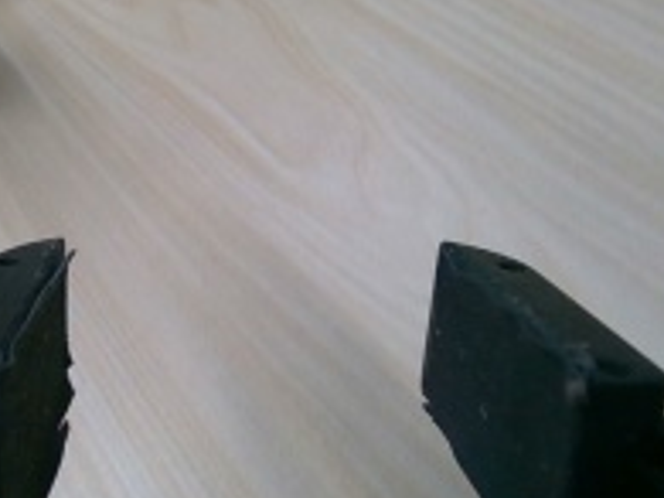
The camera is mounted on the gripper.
The camera sees the spot at (32, 114) at a depth of 0.260 meters.
In camera coordinates, the spot at (618, 458) has a depth of 0.078 meters.
The picture puts the spot at (393, 100) at a depth of 0.233 meters.
From where the picture was taken, the spot at (618, 359) is about 0.078 meters away.
distance from the spot at (618, 458) to the spot at (369, 104) is roughly 0.169 meters
